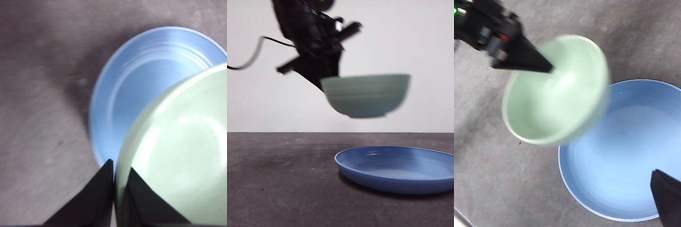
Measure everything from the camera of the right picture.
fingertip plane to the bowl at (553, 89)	10.9 in.
